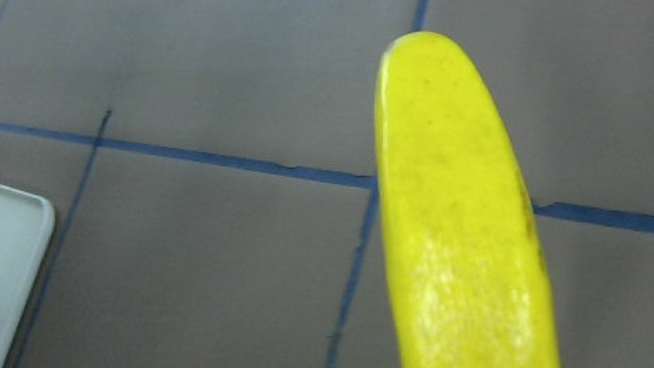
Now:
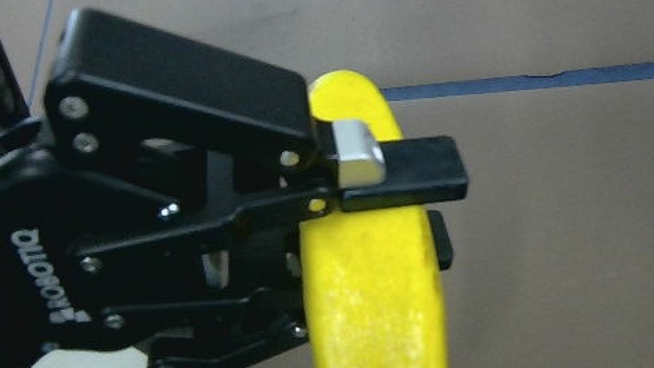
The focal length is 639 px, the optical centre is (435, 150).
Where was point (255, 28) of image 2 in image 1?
[127, 79]
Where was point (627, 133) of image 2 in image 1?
[319, 222]
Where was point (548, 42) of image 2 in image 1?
[295, 141]
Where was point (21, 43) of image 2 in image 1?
out of view
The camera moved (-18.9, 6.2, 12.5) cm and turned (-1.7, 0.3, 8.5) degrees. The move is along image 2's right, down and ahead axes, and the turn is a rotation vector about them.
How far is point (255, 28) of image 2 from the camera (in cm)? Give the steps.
Match in image 1: (127, 79)
Lens distortion: small
With the camera's turn undone = (127, 79) rotated by (1.7, -0.3, -8.5) degrees = (113, 106)
Disparity in x = 113 - 255 = -142 px
Pixels from centre = 113 - 435 = -322 px
Depth = (focal length * move right - pixels from centre * move ahead) / disparity = (639 * (-18.9) - (-322) * 12.5) / (-142) = (-12077.1 - (-4025)) / (-142) = -8052.1 / (-142) = 56.7 cm
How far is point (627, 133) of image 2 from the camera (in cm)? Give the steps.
Match in image 1: (319, 222)
Lens distortion: small
With the camera's turn undone = (319, 222) rotated by (1.7, -0.3, -8.5) degrees = (326, 220)
Disparity in x = 326 - 627 = -301 px
Pixels from centre = 326 - 435 = -109 px
Depth = (focal length * move right - pixels from centre * move ahead) / disparity = (639 * (-18.9) - (-109) * 12.5) / (-301) = (-12077.1 - (-1362.5)) / (-301) = -10714.6 / (-301) = 35.6 cm
